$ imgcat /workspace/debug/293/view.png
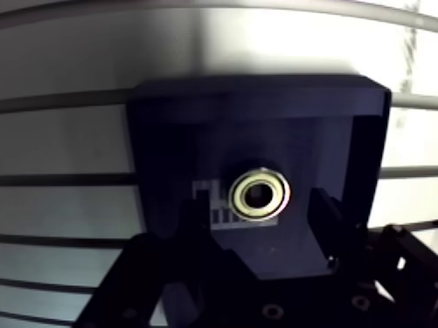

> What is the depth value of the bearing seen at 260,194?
~19.1 cm
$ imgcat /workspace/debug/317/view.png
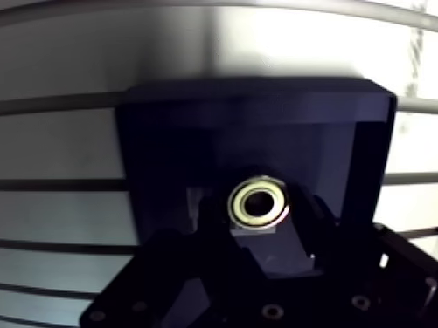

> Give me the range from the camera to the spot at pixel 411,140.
~18.2 cm
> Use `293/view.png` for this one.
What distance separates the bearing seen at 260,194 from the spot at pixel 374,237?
~7.5 cm
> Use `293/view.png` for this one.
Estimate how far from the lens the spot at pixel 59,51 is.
~15.3 cm
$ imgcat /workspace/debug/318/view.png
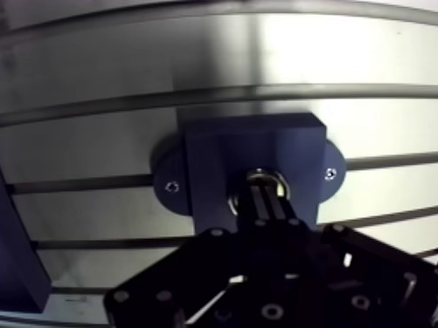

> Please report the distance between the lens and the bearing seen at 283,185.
~17.8 cm
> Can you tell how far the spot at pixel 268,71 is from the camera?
~17.9 cm
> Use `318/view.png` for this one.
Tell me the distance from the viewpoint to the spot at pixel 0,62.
~16.1 cm
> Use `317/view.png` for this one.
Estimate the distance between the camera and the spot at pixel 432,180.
~20.1 cm
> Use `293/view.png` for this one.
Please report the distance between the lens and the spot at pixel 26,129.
~17.1 cm
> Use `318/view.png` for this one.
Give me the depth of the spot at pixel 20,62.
~16.3 cm
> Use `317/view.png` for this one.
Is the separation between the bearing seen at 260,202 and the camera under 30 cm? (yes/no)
Yes
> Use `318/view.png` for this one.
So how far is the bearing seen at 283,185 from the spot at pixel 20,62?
~16.5 cm
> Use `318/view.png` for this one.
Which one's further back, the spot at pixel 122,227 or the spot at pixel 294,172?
The spot at pixel 122,227
